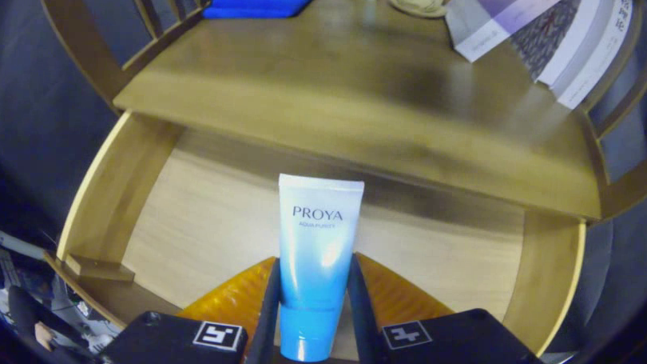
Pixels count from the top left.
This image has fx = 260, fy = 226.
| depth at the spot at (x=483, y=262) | 0.24m |
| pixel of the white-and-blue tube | (x=317, y=257) |
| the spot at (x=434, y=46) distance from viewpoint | 0.23m |
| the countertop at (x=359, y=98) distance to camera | 0.19m |
